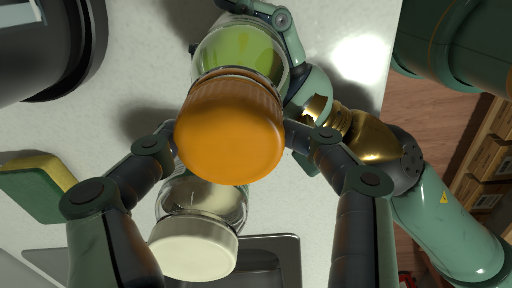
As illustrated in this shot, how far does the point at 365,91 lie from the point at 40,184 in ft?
1.226

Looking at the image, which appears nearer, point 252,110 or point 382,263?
point 382,263

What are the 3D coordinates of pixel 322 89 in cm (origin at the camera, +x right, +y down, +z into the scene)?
(4.5, -3.7, 16.0)

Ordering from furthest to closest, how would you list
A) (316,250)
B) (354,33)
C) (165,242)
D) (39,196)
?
(316,250) > (39,196) > (354,33) > (165,242)

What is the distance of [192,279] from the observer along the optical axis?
199 millimetres

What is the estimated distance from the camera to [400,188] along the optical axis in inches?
7.33

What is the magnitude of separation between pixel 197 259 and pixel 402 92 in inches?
52.59

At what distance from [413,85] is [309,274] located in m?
1.126

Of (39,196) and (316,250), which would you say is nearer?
(39,196)

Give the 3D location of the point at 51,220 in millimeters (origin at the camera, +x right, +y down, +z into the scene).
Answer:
(-274, 102, 316)

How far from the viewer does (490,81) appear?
0.392 metres

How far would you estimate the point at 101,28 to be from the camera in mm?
191

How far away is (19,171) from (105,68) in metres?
0.166

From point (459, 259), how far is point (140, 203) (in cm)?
38.1

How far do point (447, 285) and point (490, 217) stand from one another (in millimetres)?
570

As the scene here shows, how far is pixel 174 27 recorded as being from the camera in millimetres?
201

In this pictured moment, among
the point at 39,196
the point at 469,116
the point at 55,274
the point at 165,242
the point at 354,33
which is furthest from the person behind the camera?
the point at 469,116

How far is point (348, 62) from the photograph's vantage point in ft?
0.710

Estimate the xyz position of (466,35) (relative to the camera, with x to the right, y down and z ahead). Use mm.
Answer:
(369, -190, 414)

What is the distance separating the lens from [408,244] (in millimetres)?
2033

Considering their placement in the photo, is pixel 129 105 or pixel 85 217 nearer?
pixel 85 217

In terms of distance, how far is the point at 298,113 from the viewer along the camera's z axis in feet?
0.541

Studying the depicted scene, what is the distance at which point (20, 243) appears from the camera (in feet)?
1.355
